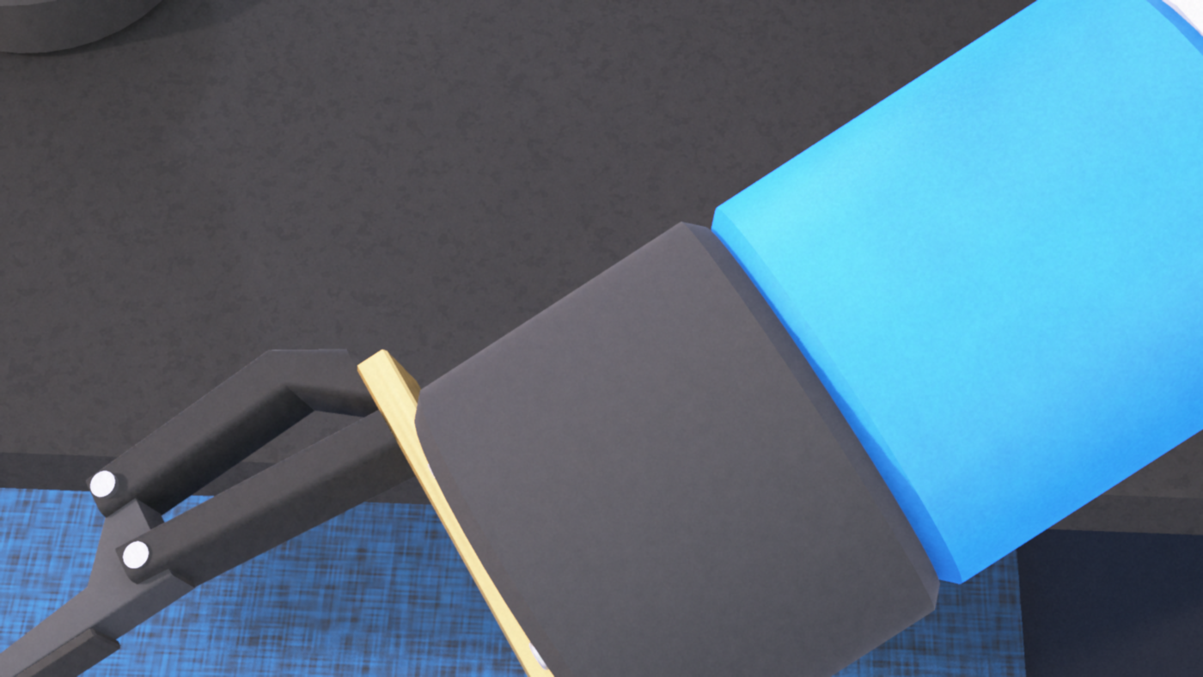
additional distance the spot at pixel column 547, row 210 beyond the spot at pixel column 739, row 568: 454 mm
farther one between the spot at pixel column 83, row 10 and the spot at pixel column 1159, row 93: The spot at pixel column 83, row 10
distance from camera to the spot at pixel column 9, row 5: 754 mm
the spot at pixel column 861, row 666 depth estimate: 1285 mm
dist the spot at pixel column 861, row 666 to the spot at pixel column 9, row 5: 744 mm
